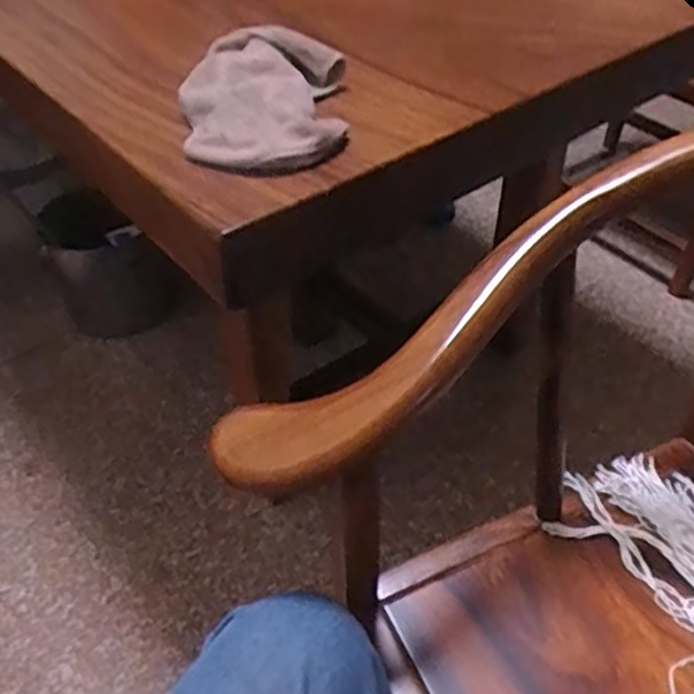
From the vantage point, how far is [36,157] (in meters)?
1.84

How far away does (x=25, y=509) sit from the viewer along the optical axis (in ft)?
4.48

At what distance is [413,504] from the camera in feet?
4.10

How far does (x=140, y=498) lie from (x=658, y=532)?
94.6 centimetres

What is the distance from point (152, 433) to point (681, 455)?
3.356ft

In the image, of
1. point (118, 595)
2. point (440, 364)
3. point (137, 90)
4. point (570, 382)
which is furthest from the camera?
point (570, 382)

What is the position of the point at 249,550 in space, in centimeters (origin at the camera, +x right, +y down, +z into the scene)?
(-16.2, 34.1, 122.0)

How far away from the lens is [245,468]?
0.49 m

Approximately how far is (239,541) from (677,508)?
29.90 inches

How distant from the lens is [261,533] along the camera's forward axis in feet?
4.07

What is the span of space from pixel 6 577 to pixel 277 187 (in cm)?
100.6

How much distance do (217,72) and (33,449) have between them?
1131 mm

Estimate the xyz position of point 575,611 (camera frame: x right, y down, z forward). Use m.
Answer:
(0.197, 0.228, 0.629)

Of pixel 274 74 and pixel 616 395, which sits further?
pixel 616 395

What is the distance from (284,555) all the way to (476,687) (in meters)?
0.64

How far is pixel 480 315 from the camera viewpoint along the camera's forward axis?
19.71 inches

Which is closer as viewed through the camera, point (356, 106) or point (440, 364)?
point (440, 364)

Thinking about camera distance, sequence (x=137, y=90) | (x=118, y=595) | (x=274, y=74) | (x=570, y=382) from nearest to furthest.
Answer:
(x=274, y=74), (x=137, y=90), (x=118, y=595), (x=570, y=382)

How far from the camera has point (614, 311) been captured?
1624 mm

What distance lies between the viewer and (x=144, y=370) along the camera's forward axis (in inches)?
63.24

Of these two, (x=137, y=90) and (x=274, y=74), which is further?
(x=137, y=90)

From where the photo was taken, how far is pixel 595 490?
0.71m

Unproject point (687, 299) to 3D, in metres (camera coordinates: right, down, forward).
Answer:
(0.768, -0.108, 1.647)
